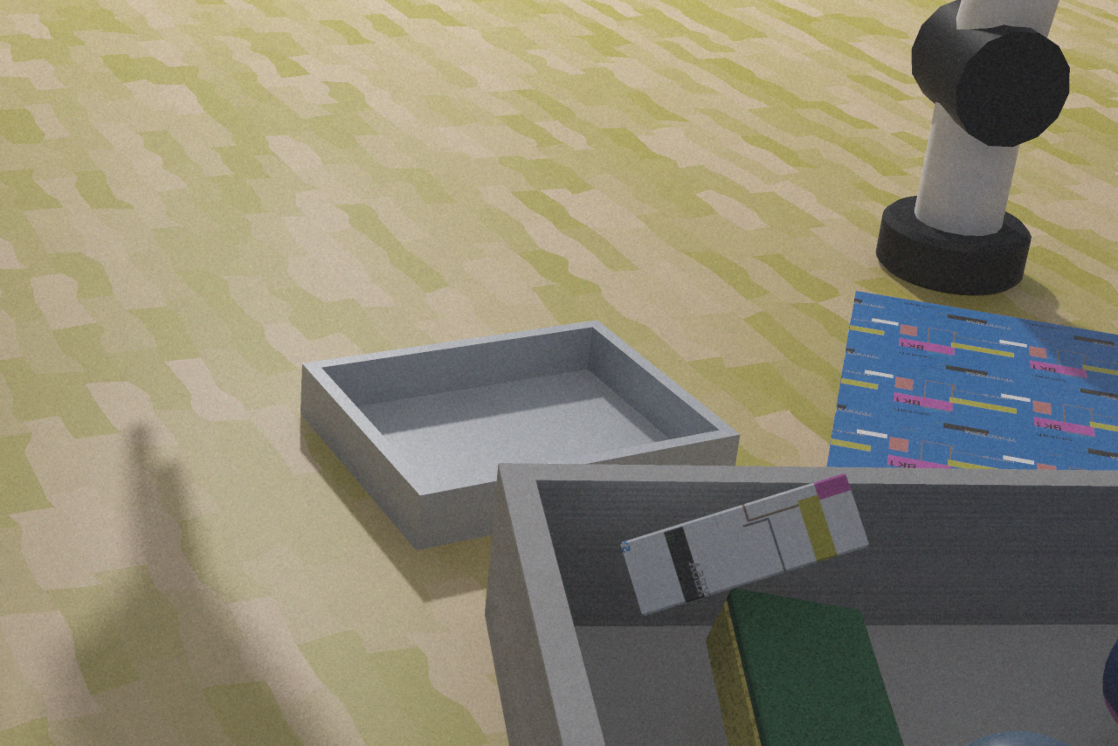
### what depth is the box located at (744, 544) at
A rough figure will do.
0.65 meters, roughly.

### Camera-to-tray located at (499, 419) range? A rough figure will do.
Approximately 0.93 meters.

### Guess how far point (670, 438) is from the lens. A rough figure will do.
Roughly 0.93 meters from the viewpoint.

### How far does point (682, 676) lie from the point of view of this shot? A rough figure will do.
Its depth is about 0.74 meters.

